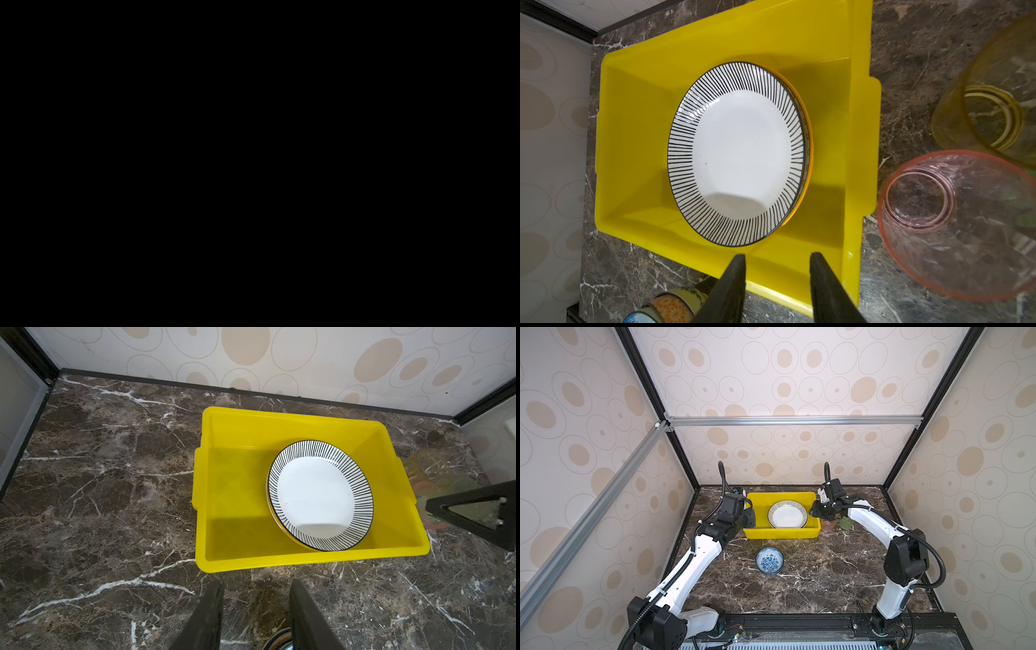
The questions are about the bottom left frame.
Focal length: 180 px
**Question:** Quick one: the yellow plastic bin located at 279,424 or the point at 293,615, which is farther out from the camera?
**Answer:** the yellow plastic bin located at 279,424

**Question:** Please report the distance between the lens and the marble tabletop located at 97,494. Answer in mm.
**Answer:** 318 mm

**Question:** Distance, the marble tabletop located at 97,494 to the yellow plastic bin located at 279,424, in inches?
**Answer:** 14 in

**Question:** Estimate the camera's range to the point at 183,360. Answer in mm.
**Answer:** 423 mm

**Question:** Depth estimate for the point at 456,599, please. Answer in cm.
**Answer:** 37 cm

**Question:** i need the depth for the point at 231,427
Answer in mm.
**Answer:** 342 mm

